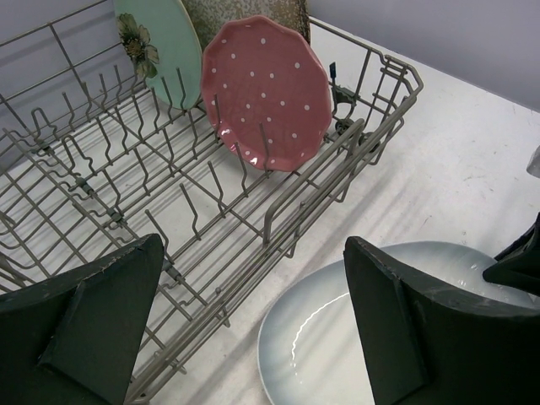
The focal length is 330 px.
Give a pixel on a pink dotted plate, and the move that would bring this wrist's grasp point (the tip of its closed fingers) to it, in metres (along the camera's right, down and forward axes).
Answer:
(270, 101), offset (0.014, -0.150, 0.276)

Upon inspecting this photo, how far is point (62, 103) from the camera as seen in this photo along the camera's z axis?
1.737 feet

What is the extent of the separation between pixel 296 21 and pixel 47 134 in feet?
1.39

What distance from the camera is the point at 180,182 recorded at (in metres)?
0.49

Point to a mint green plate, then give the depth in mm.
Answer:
(156, 42), 499 mm

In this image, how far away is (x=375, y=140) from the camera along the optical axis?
35.7 centimetres

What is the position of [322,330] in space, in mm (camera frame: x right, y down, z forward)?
(69, 145, 386)

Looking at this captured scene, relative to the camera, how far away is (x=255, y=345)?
0.38m

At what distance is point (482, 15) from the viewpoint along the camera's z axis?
604mm

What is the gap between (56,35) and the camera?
47.1 centimetres

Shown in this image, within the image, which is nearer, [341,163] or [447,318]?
[447,318]

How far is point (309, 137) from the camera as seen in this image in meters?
0.42

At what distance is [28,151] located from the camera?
0.48m

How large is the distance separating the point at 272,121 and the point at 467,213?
12.32 inches

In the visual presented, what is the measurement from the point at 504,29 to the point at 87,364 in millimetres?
789

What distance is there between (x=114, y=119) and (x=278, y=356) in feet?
1.47

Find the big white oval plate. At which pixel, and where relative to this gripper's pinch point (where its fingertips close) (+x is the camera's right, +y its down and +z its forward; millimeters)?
(316, 342), offset (66, 140, 229)

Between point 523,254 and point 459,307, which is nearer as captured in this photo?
point 459,307

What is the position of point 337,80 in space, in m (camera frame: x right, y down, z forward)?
(0.146, -0.245, 0.649)

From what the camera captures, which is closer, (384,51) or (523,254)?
(523,254)

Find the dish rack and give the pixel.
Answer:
(278, 207)
